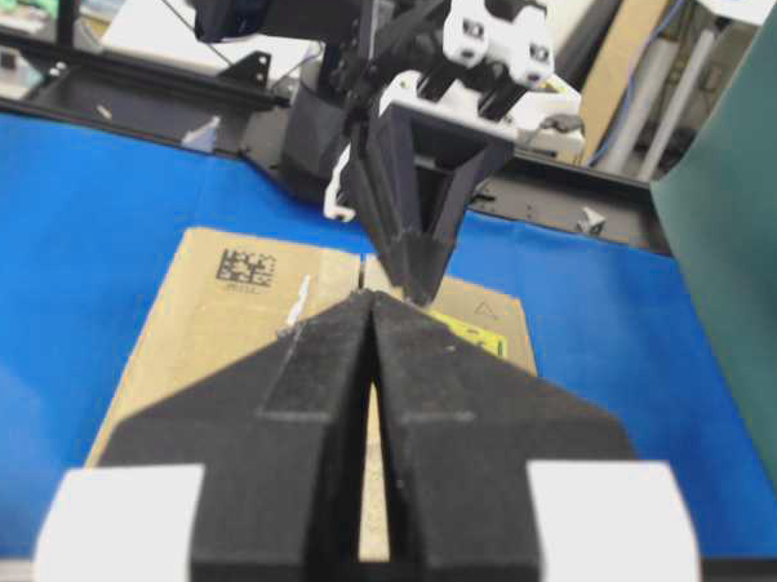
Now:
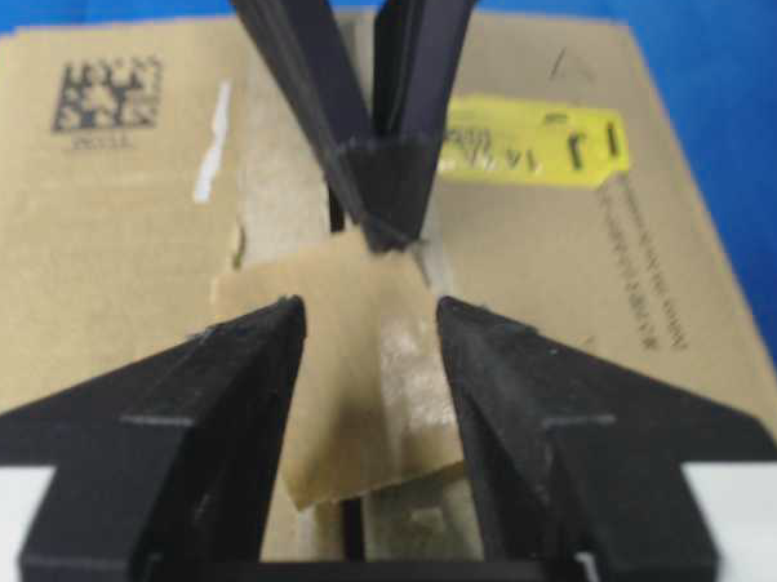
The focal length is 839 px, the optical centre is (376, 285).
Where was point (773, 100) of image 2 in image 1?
[616, 380]
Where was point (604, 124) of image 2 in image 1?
[497, 341]
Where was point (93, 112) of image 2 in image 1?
[238, 274]
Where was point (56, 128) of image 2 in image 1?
[217, 277]
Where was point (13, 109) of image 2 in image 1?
[196, 263]
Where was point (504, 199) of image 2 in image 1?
hidden
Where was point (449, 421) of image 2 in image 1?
hidden
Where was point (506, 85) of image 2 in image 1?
[451, 311]
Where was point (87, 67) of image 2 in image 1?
[235, 253]
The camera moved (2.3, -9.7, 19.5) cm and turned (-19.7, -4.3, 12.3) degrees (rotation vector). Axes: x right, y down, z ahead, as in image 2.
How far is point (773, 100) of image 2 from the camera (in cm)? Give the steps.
Match in image 1: (616, 380)
Lens distortion: small
Corrected for the turn = (616, 380) rotated by (19.7, 4.3, -12.3) degrees = (678, 24)
Shift in x = 678 - 773 = -95 px
Pixels from centre = 678 - 376 = 302 px
Depth = (focal length * move right - pixels from centre * move ahead) / shift = (839 * 2.3 - 302 * 19.5) / (-95) = (1929.7 - 5889) / (-95) = -3959.3 / (-95) = 41.7 cm
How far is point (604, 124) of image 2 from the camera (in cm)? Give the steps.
Match in image 1: (497, 341)
Lens distortion: small
Corrected for the turn = (497, 341) rotated by (19.7, 4.3, -12.3) degrees = (546, 11)
Shift in y = 11 - 124 = -113 px
Pixels from centre = 11 - 285 = -274 px
Depth = (focal length * move down - pixels from centre * move ahead) / shift = (839 * (-9.7) - (-274) * 19.5) / (-113) = (-8138.3 - (-5343)) / (-113) = -2795.3 / (-113) = 24.7 cm
